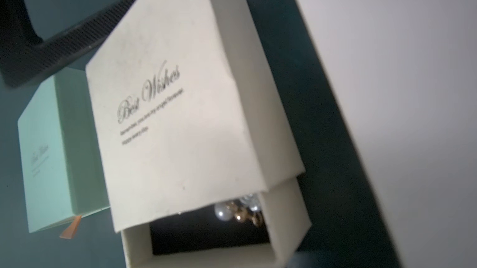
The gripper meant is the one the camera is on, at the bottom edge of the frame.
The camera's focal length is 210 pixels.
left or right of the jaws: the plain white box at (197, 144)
left
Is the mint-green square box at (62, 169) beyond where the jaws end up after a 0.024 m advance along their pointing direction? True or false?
true
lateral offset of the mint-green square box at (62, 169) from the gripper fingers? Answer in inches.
left 4.1
